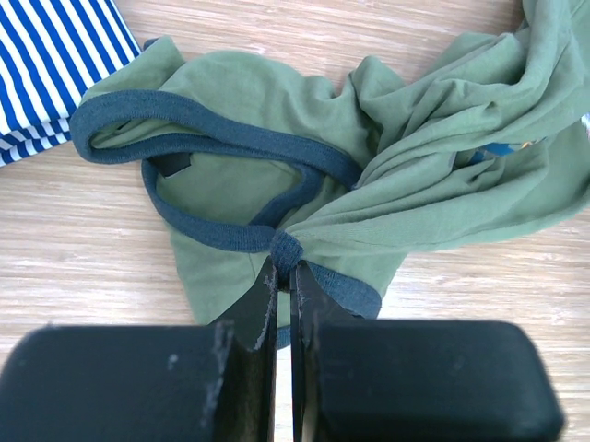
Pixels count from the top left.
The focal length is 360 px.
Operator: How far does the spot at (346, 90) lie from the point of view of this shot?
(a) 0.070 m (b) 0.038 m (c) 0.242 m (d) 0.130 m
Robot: c
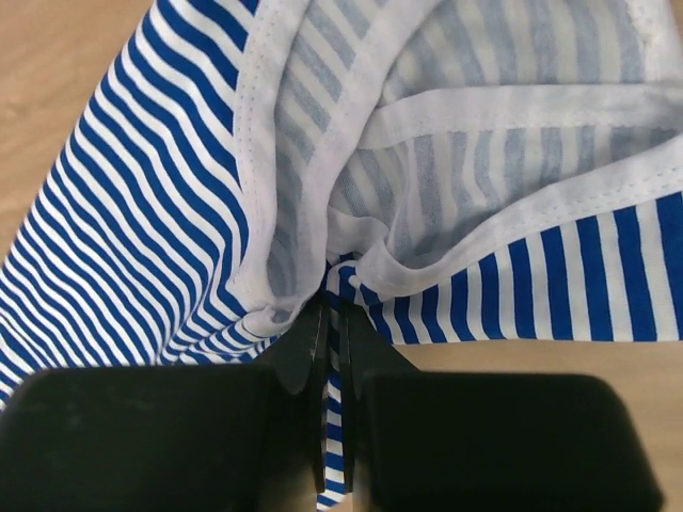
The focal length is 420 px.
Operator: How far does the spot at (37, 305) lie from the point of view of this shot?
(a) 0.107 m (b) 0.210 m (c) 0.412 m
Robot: b
